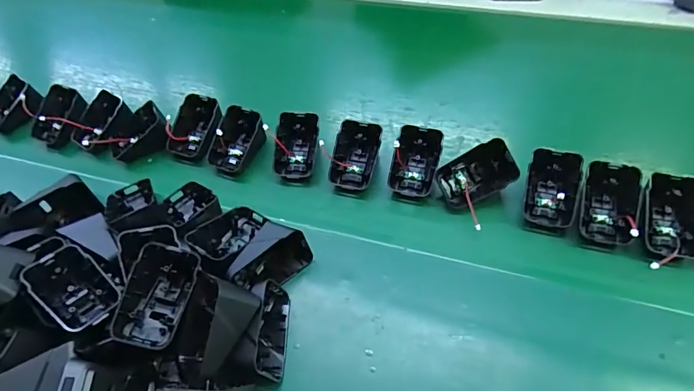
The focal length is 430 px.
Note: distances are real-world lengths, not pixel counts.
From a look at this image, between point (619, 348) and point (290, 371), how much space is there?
9.68 inches

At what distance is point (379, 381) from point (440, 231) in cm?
14.5

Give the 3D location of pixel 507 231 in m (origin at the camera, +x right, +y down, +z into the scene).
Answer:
(0.147, 0.033, 0.397)

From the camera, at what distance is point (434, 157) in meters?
0.419

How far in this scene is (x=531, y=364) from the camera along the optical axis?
31.7 cm

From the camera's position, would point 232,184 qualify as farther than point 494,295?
Yes

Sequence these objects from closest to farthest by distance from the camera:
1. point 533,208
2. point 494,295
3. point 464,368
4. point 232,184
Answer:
1. point 464,368
2. point 494,295
3. point 533,208
4. point 232,184

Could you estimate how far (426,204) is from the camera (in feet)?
1.370

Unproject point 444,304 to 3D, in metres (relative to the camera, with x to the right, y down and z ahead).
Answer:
(0.079, 0.088, 0.347)

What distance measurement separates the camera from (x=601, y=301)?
1.124 ft

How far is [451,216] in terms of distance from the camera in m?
0.409

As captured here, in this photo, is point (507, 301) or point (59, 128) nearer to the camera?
point (507, 301)

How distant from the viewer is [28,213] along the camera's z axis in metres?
0.404

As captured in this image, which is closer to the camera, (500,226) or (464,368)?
(464,368)

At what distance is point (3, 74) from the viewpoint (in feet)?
4.001

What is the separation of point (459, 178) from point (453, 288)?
0.368ft

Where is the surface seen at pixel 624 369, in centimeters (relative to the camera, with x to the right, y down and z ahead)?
(19.9, 12.5, 31.1)

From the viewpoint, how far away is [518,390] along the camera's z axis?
304 mm

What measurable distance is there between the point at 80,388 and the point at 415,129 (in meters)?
0.338

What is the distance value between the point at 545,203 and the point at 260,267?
0.861ft

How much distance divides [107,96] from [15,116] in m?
0.118

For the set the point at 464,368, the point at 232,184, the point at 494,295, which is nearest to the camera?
the point at 464,368

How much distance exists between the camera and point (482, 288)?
13.95 inches
